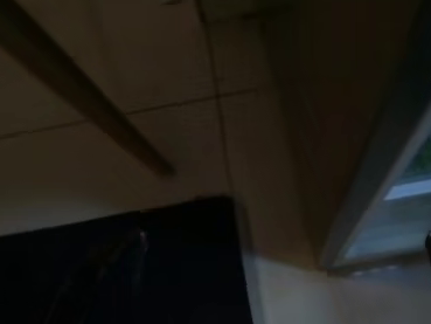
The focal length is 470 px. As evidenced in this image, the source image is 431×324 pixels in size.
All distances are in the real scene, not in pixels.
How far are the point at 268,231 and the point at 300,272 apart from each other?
7.9 centimetres

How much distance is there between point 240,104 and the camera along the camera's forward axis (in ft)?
2.593

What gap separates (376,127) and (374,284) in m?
0.495

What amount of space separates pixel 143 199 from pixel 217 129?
0.545ft

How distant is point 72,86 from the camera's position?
52.6cm

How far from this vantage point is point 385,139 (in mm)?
232

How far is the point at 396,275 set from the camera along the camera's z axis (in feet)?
2.141

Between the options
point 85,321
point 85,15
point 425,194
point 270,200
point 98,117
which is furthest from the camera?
point 85,15

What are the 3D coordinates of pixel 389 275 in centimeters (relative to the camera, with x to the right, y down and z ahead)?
(25.3, 16.4, 65.4)

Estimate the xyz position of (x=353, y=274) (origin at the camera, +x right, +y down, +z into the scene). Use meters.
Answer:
(0.201, 0.164, 0.664)

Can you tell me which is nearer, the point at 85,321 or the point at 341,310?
the point at 85,321

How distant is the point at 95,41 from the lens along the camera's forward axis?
34.55 inches

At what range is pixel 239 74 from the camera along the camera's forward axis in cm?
81.1

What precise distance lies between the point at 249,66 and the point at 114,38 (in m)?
0.254

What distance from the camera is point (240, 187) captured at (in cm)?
73.8

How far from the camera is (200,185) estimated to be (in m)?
0.750

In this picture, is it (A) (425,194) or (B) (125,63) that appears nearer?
(A) (425,194)

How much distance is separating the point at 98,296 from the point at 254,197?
654 mm

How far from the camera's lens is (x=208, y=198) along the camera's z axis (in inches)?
29.09

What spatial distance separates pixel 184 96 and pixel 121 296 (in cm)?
73.4

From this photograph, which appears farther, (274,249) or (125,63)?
(125,63)

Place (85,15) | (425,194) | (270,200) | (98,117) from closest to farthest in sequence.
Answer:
(425,194) < (98,117) < (270,200) < (85,15)

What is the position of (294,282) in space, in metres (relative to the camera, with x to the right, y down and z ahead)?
(0.117, 0.177, 0.674)
